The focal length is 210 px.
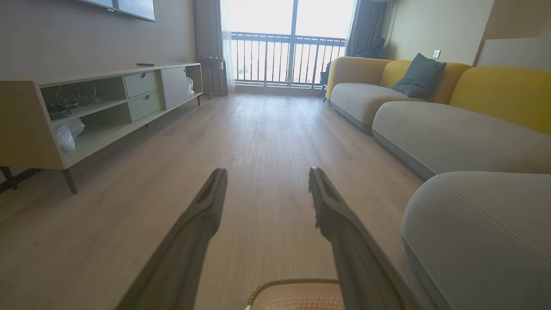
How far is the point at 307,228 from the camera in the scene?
830 millimetres

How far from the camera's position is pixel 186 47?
2.820 metres

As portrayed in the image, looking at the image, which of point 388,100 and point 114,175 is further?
point 388,100

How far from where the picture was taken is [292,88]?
355.7cm

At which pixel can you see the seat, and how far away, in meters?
(482, 232), 0.415 meters

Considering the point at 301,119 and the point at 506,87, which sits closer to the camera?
the point at 506,87

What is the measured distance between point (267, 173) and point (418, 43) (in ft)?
7.991

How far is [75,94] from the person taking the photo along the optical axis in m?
1.084

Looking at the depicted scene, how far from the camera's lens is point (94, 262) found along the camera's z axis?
65.3 centimetres

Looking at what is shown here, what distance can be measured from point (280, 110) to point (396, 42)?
1815 millimetres

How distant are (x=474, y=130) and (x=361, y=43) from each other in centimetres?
280.6

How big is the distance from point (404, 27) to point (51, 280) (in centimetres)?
363.0

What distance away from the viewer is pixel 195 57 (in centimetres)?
285.4

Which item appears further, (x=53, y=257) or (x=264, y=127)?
(x=264, y=127)

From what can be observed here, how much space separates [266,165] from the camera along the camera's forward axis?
128.1cm

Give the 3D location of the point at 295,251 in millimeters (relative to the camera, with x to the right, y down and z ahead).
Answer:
(74, 355, 728)

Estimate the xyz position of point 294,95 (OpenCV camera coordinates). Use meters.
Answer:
(0.341, -0.888, 3.506)

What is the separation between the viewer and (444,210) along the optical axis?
51.6 cm
